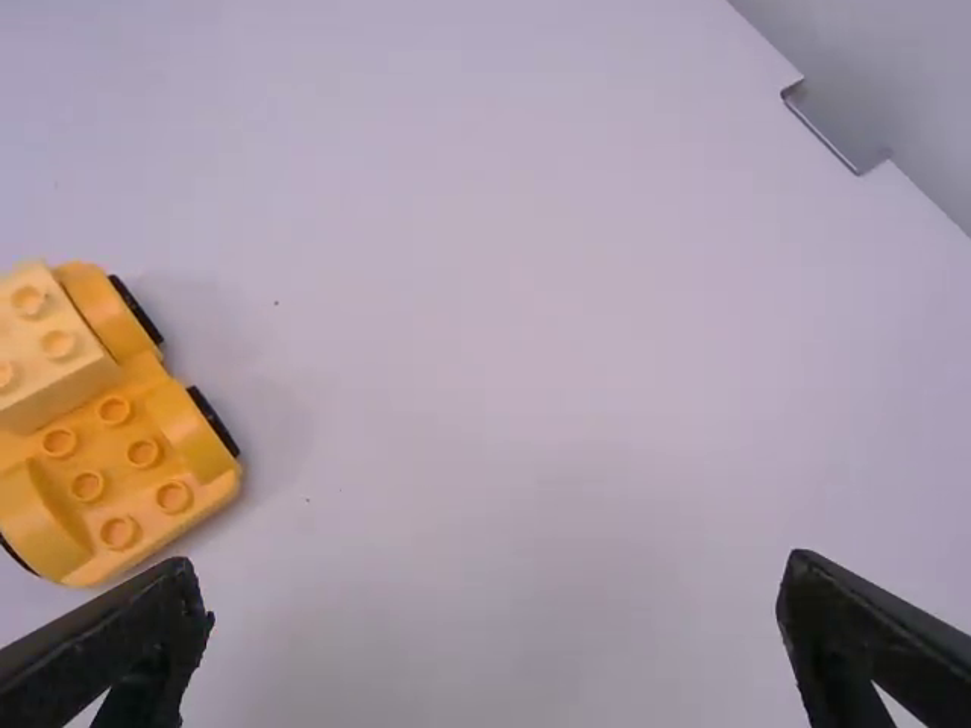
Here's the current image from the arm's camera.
Prompt: how much do i slide the jaws over and up or down so they're lined up on the pale block located at 44,348
Response: Shift it 120 millimeters left and 9 millimeters up.

Prompt: How much further along its pointing direction must the tool tip go to reach the level of the pale block located at 44,348?
Response: 75 millimeters forward.

